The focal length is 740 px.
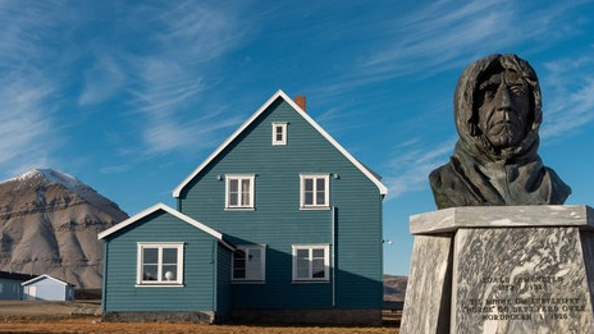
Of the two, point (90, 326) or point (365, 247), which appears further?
point (365, 247)

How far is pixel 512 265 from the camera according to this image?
20.7ft

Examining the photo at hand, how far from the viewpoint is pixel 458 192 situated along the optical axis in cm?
701

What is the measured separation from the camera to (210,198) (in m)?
30.1

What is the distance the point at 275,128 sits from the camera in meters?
30.3

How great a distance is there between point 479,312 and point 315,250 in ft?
77.9

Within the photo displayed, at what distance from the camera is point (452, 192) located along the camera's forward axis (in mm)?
7039

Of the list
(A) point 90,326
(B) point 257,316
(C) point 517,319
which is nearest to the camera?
(C) point 517,319

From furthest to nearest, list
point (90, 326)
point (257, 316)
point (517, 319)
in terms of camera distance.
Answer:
1. point (257, 316)
2. point (90, 326)
3. point (517, 319)

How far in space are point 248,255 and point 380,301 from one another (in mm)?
5620

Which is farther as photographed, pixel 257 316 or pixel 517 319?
pixel 257 316

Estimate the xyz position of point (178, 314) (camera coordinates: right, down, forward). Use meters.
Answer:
(-4.24, 5.27, 26.16)

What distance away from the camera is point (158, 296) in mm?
26188

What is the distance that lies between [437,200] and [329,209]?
74.2 feet

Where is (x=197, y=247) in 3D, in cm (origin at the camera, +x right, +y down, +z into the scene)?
(-356, 289, 2633)

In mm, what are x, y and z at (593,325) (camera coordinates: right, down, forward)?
(2436, 1307, 6123)

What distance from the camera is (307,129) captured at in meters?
30.3

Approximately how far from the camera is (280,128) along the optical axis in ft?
99.5

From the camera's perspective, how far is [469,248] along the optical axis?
21.0 ft

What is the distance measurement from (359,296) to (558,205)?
23.4 m

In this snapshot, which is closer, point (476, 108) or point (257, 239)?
point (476, 108)

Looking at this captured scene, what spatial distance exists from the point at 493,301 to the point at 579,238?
0.90 m

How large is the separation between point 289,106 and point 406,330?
23.8 m
